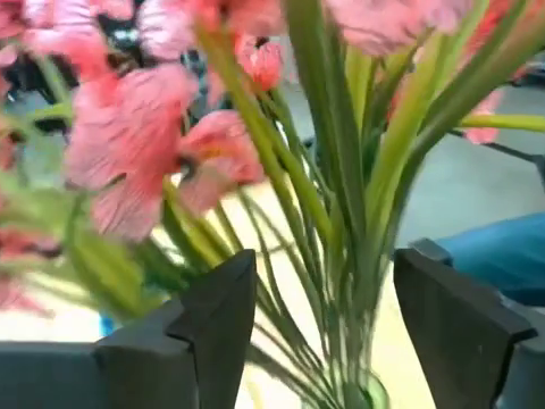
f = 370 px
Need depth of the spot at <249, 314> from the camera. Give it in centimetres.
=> The spot at <249, 314> appears at a camera distance of 9.5 cm.
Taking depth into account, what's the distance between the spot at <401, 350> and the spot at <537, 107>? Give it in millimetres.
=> Measured point to point, the spot at <401, 350> and the spot at <537, 107> are 3063 mm apart.
